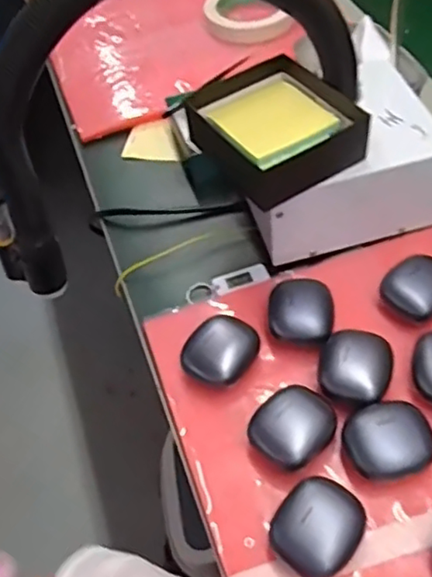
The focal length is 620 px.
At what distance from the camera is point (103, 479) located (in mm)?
1273

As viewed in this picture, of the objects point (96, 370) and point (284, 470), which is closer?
point (284, 470)

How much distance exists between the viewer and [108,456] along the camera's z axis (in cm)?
128.4

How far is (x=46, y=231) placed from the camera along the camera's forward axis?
50.0cm

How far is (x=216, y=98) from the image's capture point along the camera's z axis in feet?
1.602

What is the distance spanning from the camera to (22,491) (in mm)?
1254

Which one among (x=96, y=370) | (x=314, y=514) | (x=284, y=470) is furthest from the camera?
(x=96, y=370)

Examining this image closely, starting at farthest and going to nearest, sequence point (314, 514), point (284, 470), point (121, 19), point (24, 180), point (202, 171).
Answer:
point (121, 19) → point (202, 171) → point (24, 180) → point (284, 470) → point (314, 514)

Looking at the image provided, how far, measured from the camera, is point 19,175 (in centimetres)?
44.3

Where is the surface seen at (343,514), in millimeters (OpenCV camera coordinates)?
(76, 135, 369)

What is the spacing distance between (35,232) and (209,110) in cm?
16.7

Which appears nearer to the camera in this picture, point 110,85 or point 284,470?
point 284,470

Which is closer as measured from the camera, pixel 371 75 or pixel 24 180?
pixel 24 180

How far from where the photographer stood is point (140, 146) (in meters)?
0.650

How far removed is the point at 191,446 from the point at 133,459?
0.901 metres

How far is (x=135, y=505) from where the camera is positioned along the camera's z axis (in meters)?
1.254

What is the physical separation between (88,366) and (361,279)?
935 mm

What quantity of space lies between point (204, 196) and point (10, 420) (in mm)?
872

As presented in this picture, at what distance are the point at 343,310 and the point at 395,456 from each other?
0.397 feet

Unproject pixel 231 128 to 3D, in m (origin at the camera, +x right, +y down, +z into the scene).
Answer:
(0.012, -0.121, 0.469)

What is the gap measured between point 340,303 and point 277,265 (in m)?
0.074

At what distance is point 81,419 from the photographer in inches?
51.26

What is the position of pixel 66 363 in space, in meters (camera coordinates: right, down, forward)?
(-0.320, 0.161, 1.328)
